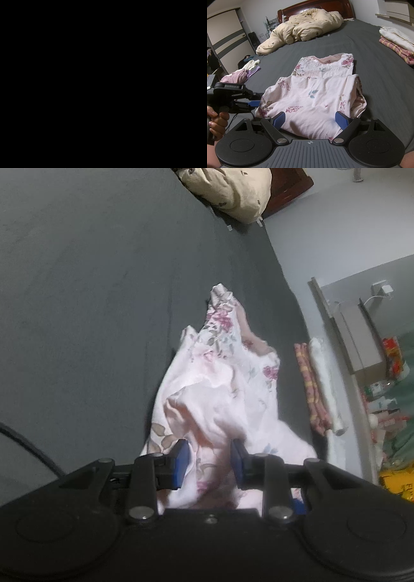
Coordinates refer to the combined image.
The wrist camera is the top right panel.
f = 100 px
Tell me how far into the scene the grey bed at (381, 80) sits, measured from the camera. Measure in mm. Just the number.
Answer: 223
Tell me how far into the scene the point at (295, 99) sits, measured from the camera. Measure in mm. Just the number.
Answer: 216
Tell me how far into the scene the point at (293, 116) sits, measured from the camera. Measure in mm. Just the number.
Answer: 167
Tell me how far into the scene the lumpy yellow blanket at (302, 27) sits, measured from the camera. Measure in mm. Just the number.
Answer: 670
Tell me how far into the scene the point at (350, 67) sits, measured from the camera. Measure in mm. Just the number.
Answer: 294
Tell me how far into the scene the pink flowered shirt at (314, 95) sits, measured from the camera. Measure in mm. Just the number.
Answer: 202
